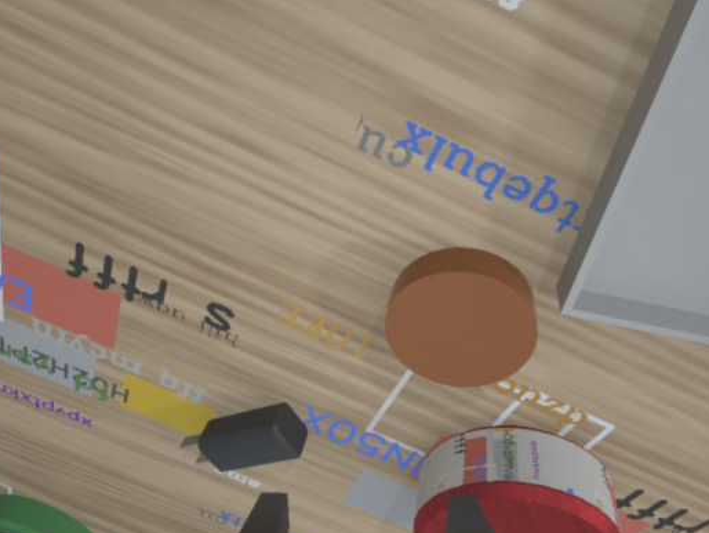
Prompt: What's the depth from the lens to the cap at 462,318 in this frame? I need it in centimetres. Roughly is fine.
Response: The cap at 462,318 sits about 18 cm away.

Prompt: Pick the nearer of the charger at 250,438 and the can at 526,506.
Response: Pretty sure it's the can.

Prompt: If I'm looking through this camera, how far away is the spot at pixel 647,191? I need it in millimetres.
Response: It's about 156 mm away.

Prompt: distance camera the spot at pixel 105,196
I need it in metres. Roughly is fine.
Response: The camera is 0.20 m from the spot at pixel 105,196.

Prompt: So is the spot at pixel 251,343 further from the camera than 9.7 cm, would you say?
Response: Yes.

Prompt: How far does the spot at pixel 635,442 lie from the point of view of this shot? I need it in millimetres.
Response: Roughly 217 mm.

